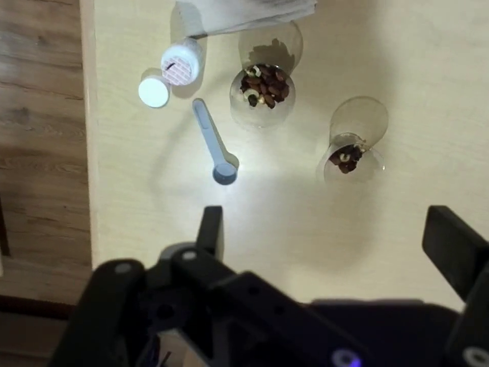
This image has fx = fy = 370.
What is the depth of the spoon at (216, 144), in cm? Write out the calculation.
True size ≈ 14.2 cm
Opposite edges: (203, 101), (228, 184)
Size in the image = √((228 − 203)² + (184 − 101)²) = 87 px
Depth = focal length × true size / size in the image = 370 × 14.2 / 87 = 60.4 cm
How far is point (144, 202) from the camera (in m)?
0.669
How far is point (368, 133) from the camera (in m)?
0.592
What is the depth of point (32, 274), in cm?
183.1
